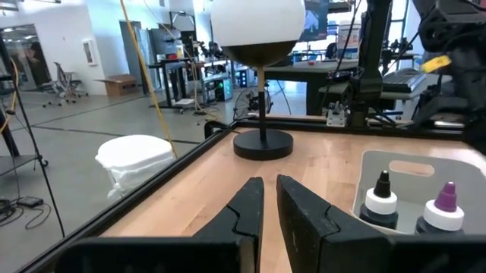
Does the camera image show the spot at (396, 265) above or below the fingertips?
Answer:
The spot at (396, 265) appears below the fingertips in the camera image.
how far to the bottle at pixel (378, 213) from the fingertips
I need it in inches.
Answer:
About 7.0 inches from the bottle at pixel (378, 213).
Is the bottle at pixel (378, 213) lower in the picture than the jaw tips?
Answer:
Yes.
